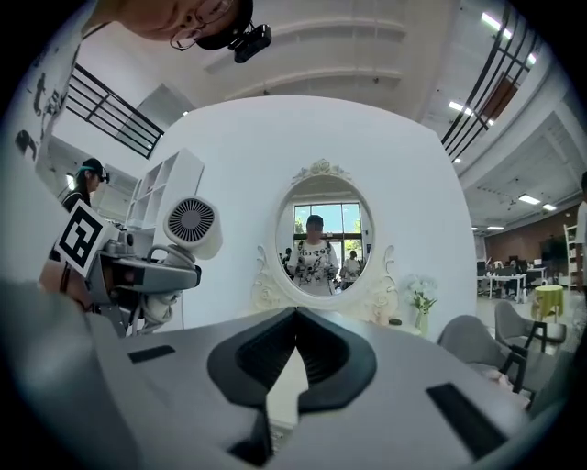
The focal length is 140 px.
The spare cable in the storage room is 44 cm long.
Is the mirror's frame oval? Yes, the mirror has an oval frame.
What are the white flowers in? The white flowers are in a vase.
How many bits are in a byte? Eight bits
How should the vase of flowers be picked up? Grip the vase gently around its body and keep it upright.
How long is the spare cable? 44 cm
Distance of point 277,293 relative to the point at 191,226? Around 53.5 cm.
